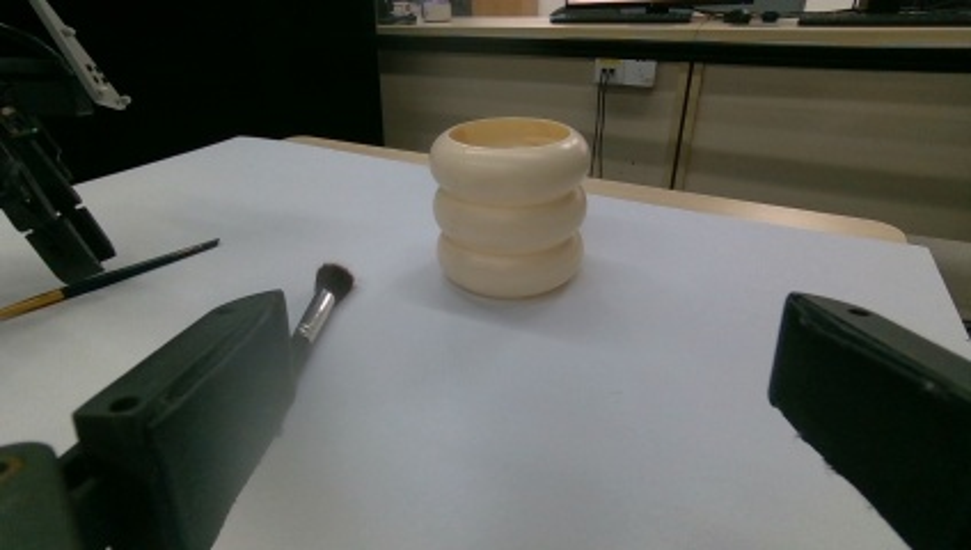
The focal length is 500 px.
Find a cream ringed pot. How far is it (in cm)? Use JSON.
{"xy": [509, 209], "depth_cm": 29.5}
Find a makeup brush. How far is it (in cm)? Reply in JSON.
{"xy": [319, 301], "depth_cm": 31.3}
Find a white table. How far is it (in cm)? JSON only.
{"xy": [642, 413], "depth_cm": 23.8}
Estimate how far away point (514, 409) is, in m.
0.244
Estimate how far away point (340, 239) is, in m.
0.414
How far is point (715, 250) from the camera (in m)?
0.379
